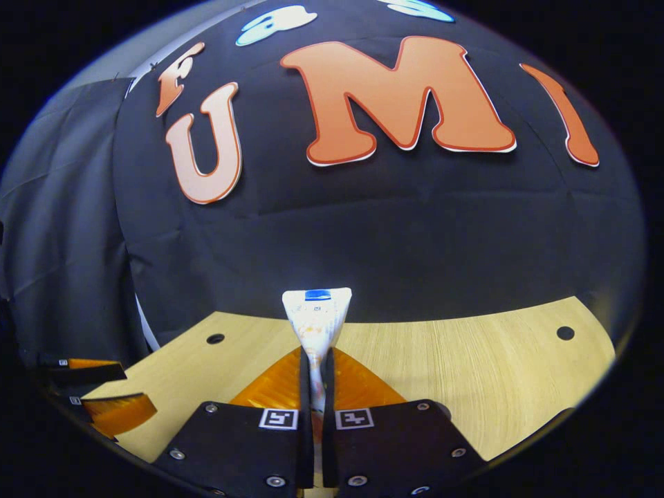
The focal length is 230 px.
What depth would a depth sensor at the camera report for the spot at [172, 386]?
30.5cm
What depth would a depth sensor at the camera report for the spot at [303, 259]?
48.7cm
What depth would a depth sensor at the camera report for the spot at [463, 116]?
25.7cm
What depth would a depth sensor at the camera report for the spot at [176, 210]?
56.9cm
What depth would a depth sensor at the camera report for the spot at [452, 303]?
42.3cm
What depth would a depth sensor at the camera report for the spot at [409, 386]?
29.1cm
